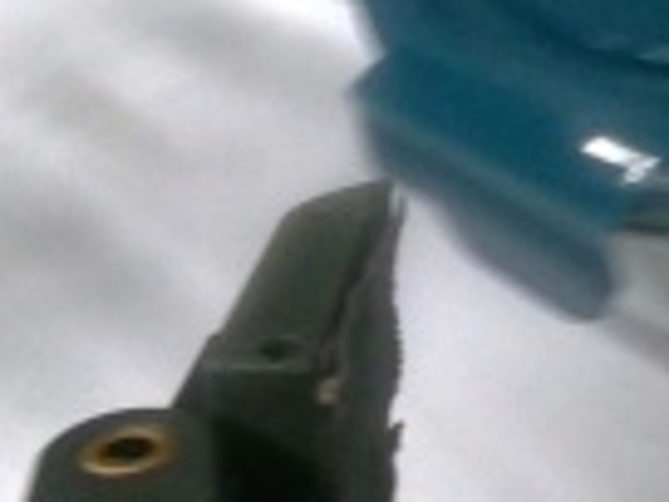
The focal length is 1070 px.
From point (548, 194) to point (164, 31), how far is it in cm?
23.2

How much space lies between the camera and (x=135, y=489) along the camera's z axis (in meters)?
0.068

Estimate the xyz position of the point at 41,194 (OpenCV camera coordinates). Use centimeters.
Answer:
(-8.1, -1.6, 31.6)

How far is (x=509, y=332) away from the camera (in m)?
0.218

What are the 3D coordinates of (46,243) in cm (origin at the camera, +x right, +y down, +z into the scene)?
(-7.6, -0.2, 30.2)

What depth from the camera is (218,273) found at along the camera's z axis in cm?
26.6

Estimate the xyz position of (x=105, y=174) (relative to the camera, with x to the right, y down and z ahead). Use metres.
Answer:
(-0.062, -0.021, 0.309)

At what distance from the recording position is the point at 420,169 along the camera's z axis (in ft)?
0.496

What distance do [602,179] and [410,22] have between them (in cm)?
4.3

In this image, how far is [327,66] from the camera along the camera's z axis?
0.298m

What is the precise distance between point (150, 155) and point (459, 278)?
11.2 centimetres

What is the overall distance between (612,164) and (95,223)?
0.193 meters

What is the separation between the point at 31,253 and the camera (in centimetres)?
30.1

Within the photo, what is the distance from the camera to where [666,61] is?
0.138 m

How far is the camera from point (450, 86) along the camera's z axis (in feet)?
0.487

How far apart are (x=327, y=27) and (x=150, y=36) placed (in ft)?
0.215

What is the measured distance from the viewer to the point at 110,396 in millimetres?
256

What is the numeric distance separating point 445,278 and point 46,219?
0.127 metres
